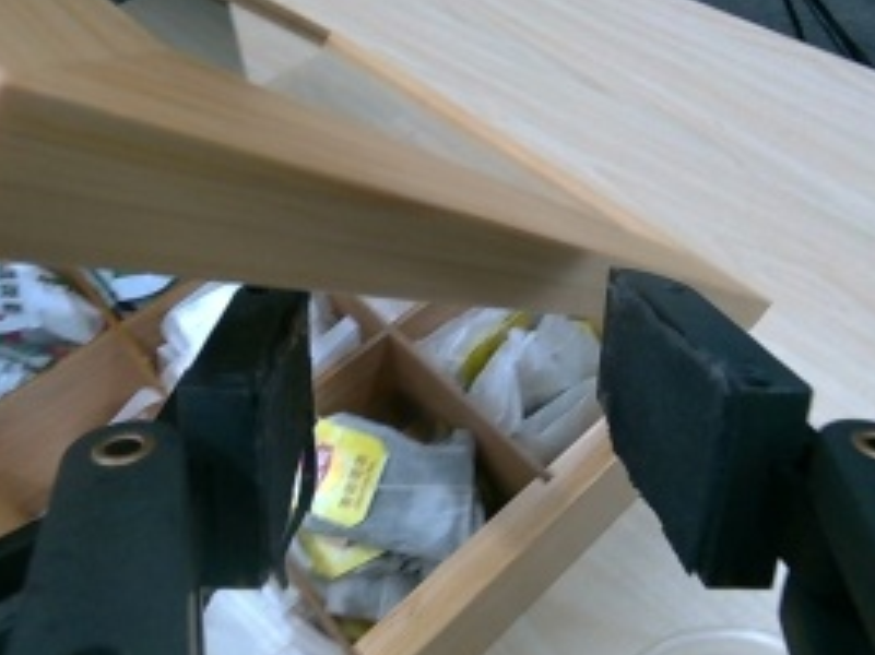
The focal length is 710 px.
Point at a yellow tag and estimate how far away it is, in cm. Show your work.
Position in the image: (352, 450)
Edges: (325, 520), (355, 429)
Span in pixels = √((355 − 325)² + (520 − 429)²) = 96 px
Actual span ≈ 2.9 cm
Depth = focal length × actual span / span in pixels = 710 × 2.9 / 96 = 21.4 cm
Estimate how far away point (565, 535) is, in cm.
21.6
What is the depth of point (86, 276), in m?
0.273
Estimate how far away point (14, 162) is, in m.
0.053
